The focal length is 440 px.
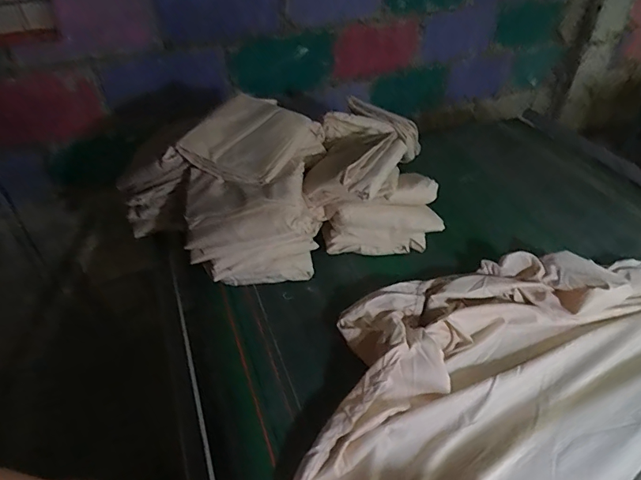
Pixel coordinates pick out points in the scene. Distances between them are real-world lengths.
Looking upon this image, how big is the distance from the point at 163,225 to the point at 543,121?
55.47 inches

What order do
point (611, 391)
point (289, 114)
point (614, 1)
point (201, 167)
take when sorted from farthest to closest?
point (614, 1) > point (289, 114) > point (201, 167) > point (611, 391)

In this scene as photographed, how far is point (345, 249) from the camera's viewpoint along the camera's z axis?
95.7 cm

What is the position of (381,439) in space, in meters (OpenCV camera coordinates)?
(0.087, 0.285, 0.628)

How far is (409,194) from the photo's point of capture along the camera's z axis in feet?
3.037

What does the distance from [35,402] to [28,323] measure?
37.0 centimetres

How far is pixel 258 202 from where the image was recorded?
802 mm

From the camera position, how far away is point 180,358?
1.941 meters

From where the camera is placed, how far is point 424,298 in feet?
2.732

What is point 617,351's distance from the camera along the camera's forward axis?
29.97 inches

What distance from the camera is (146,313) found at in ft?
5.952

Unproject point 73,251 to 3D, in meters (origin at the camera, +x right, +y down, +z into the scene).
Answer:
(-0.816, 0.038, 1.456)

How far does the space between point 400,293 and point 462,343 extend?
0.457ft

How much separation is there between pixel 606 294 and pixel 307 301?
0.535 m

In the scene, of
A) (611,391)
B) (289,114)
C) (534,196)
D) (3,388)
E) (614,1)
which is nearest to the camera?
(611,391)

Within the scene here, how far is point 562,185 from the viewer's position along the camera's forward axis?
1239 millimetres

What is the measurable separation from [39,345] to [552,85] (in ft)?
8.890

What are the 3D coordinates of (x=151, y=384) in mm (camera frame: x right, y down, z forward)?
(-749, 638, 1946)

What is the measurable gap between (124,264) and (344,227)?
3.157 ft

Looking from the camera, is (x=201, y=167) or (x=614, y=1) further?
(x=614, y=1)

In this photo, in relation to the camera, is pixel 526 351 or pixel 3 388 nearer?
pixel 526 351

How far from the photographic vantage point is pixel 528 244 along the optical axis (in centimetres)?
100.5

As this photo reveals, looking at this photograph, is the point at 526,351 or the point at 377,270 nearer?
the point at 526,351
